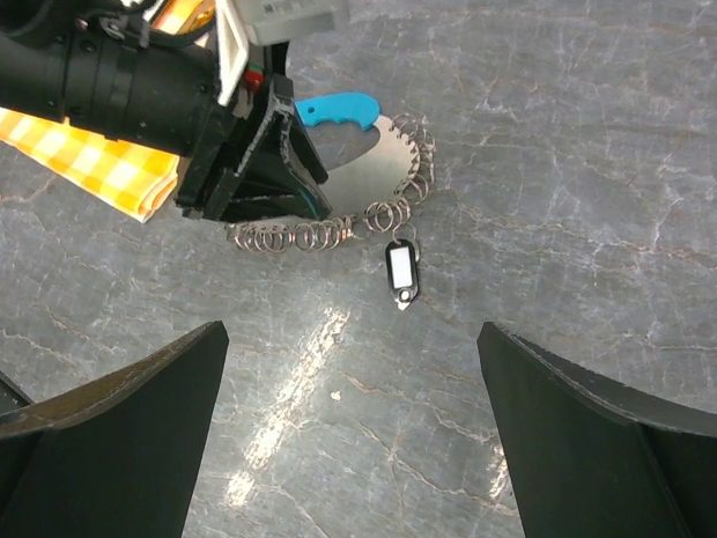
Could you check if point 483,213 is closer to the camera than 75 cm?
Yes.

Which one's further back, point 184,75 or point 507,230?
Point 507,230.

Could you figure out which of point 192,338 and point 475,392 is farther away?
Point 475,392.

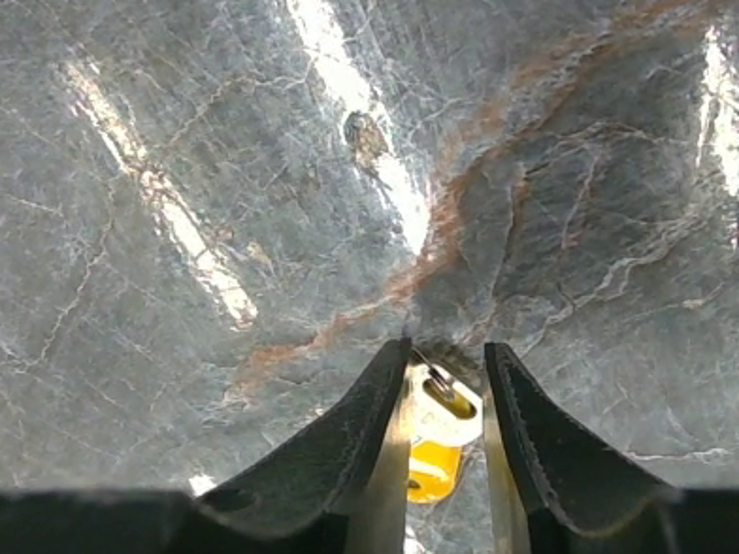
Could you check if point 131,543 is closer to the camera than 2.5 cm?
No.

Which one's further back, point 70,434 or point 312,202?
Point 70,434.

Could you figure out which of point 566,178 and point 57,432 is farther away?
Point 57,432.

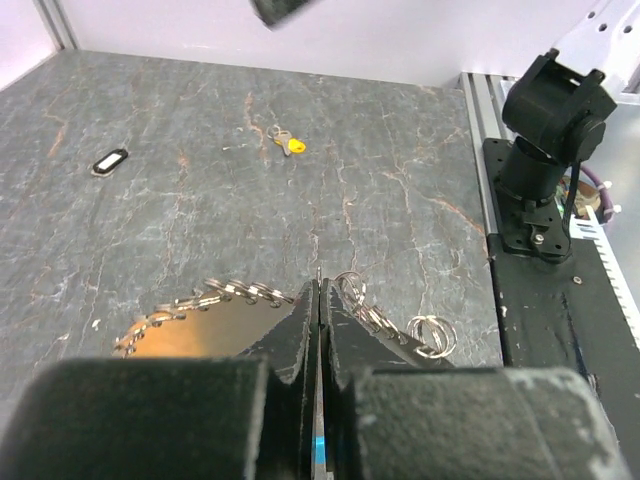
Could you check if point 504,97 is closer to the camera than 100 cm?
Yes.

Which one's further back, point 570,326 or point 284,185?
Point 284,185.

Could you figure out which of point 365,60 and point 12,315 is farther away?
Point 365,60.

